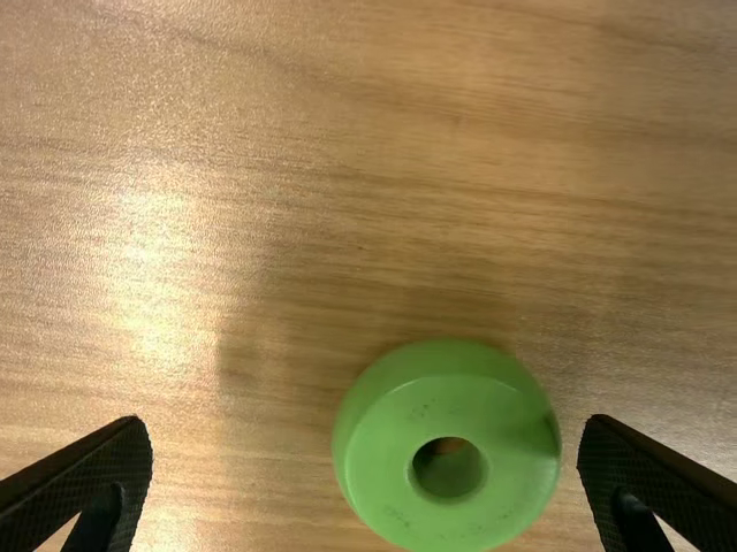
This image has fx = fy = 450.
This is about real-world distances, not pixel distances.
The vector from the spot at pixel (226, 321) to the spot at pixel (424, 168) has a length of 62 millimetres.
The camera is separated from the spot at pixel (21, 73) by 102 millimetres.
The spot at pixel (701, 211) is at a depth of 105 millimetres.
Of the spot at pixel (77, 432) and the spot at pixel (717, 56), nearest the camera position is the spot at pixel (717, 56).
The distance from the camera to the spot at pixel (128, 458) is 88 millimetres.
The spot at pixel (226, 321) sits 115 millimetres from the camera.
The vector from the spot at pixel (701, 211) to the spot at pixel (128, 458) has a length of 138 millimetres.
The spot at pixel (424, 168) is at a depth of 104 millimetres.
